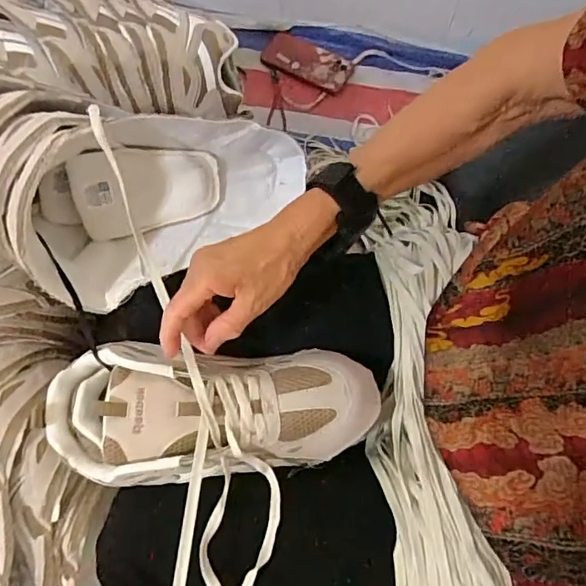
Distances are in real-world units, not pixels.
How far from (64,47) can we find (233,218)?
0.988 feet

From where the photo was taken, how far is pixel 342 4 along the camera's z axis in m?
0.856

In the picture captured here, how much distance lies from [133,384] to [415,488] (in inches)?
9.25

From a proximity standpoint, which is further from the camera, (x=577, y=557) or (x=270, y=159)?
(x=270, y=159)

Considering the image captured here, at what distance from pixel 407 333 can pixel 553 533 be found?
182 millimetres

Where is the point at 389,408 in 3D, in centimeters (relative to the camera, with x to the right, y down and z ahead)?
(9.1, 10.8, 48.0)

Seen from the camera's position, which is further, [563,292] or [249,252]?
[249,252]

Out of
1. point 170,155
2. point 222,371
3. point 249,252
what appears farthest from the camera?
point 170,155

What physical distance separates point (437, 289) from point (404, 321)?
3.8 cm

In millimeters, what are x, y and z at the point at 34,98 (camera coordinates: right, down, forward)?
(-212, -160, 421)

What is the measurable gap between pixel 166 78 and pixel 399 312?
0.376 meters

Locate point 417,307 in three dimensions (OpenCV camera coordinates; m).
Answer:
(0.105, 0.012, 0.431)

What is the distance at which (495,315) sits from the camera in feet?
1.193

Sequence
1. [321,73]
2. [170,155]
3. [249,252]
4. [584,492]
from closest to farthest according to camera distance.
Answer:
[584,492], [249,252], [170,155], [321,73]

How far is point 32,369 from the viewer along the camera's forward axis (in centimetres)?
48.4

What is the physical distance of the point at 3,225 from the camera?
40.5 cm

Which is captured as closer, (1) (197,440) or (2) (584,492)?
(2) (584,492)

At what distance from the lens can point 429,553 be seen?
0.380m

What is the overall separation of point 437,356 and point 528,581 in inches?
6.17

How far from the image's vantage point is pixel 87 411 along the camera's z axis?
410 millimetres

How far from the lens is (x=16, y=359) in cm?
48.6

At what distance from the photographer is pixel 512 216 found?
0.434 meters

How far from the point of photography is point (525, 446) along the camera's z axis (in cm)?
31.6
